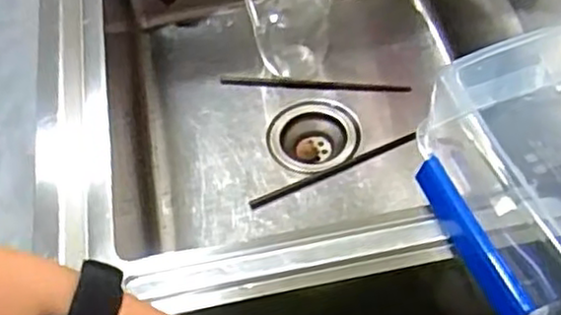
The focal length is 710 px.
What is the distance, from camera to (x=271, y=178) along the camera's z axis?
2.716ft

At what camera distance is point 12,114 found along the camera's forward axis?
5.383 feet

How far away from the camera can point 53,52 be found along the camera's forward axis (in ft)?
2.35

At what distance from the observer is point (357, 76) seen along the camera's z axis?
2.966ft

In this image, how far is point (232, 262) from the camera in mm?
551

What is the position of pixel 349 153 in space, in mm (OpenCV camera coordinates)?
(81, -5, 830)

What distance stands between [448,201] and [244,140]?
1.235ft

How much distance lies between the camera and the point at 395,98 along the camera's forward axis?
2.859ft

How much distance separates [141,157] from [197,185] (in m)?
0.08

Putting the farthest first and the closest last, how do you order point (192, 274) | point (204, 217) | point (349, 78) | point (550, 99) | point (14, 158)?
point (14, 158) → point (349, 78) → point (204, 217) → point (550, 99) → point (192, 274)

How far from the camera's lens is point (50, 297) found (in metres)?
0.31

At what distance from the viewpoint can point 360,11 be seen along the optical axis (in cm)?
95.6

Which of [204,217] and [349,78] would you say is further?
[349,78]

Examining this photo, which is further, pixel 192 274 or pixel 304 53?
pixel 304 53

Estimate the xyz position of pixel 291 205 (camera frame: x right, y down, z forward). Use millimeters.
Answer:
(12, 54, 798)

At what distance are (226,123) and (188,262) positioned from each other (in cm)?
35.3

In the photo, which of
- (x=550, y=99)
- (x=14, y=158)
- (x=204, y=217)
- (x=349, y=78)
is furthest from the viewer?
(x=14, y=158)

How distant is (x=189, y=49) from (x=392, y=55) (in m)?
0.27

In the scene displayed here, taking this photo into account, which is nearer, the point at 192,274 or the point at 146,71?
the point at 192,274

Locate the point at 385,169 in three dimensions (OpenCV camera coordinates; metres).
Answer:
(0.121, 0.014, 0.819)

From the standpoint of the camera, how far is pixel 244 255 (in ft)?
1.81

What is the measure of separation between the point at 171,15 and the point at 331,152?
11.77 inches

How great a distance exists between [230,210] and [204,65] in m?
0.23
